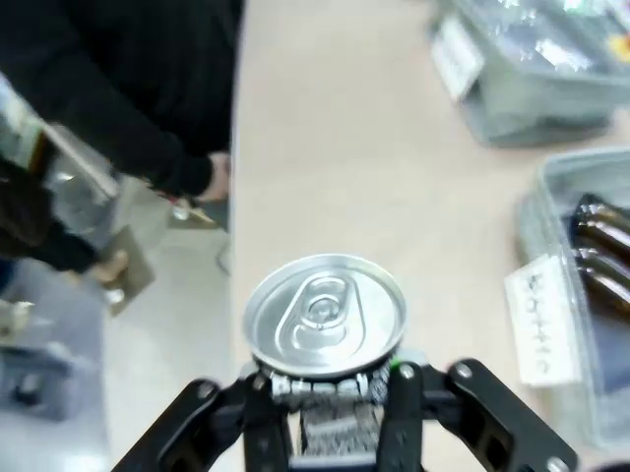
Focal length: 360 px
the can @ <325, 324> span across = 5.0 cm
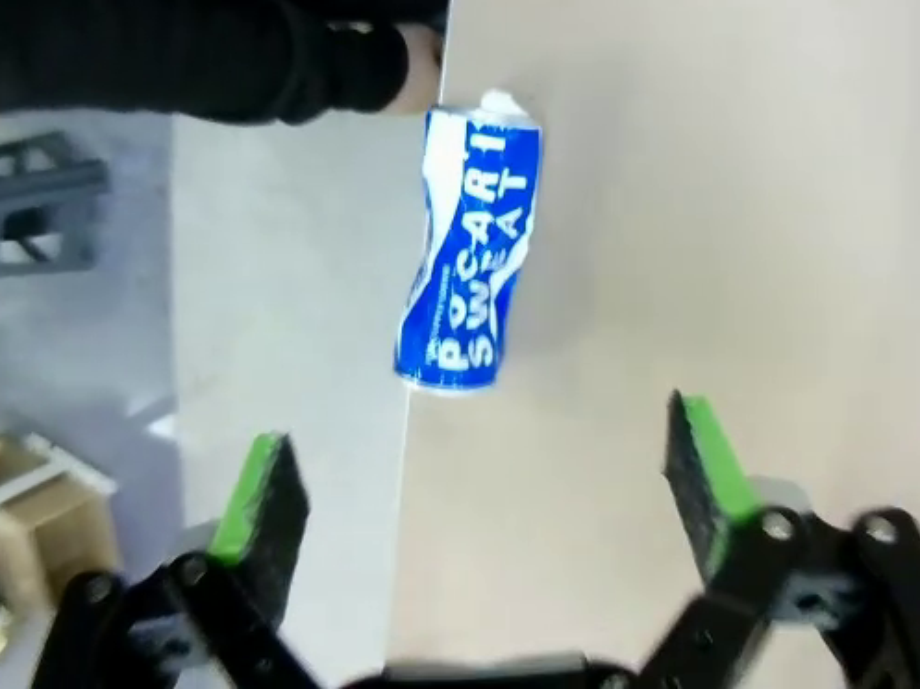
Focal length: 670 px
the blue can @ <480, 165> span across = 4.5 cm
